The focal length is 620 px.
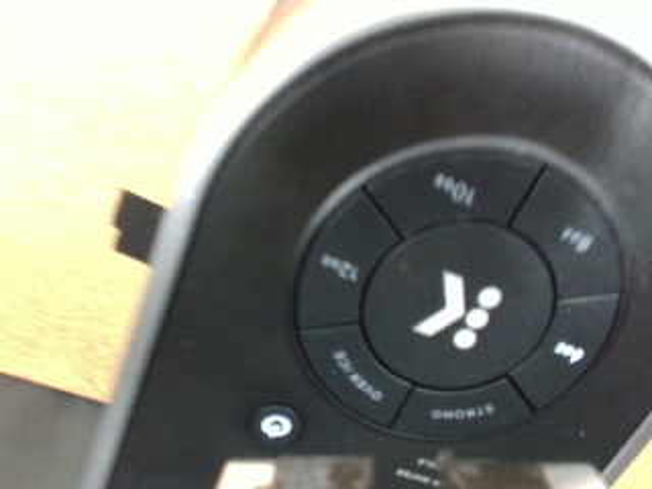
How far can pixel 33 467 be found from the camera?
0.463 m

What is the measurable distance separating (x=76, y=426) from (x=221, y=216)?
449 millimetres

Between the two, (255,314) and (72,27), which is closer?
(255,314)

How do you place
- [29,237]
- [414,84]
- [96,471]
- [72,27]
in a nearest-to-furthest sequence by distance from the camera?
[414,84], [96,471], [72,27], [29,237]

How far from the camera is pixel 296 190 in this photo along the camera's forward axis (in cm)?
11.3

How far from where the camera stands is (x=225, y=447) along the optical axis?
0.456ft

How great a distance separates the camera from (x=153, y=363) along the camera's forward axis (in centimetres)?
12.7

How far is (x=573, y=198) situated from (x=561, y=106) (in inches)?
0.70

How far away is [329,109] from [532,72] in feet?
0.114

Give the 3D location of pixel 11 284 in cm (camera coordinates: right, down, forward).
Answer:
(-24.1, 3.0, 46.5)

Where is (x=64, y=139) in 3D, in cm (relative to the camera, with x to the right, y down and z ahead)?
(-18.2, -6.9, 42.0)

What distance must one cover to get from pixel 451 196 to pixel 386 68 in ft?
0.087

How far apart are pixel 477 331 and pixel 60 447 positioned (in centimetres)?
44.8

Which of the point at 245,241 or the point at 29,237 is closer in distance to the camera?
the point at 245,241

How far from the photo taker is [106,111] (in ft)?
1.353

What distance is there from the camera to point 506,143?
110 millimetres

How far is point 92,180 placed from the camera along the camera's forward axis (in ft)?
1.418

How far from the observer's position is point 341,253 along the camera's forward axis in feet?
0.389

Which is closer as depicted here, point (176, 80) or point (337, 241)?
point (337, 241)

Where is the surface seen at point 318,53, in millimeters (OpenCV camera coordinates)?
(-3, -31, 103)

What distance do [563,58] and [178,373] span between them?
0.310ft

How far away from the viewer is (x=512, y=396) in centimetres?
13.5

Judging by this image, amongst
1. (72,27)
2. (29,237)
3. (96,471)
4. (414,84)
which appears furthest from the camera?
(29,237)
